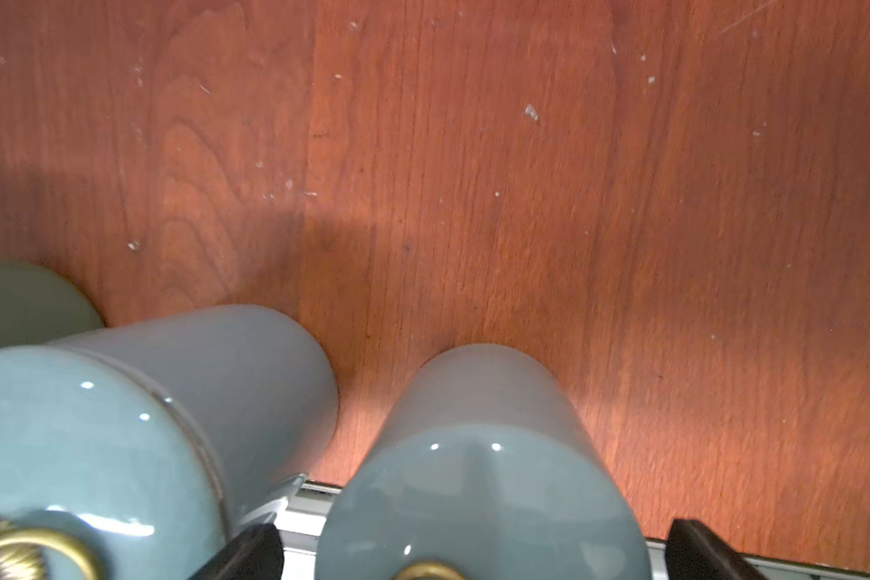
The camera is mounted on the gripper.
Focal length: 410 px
1. Between the claim that the blue canister near [104, 425] is further left than the grey-blue tea canister near [469, 413] and the claim that the grey-blue tea canister near [469, 413] is further left than the blue canister near [104, 425], which is correct, the first claim or the second claim?
[A] the second claim
[B] the first claim
B
2. To blur out the blue canister near [104, 425] for privacy, which half of the image should I blur, right or left?
[A] left
[B] right
A
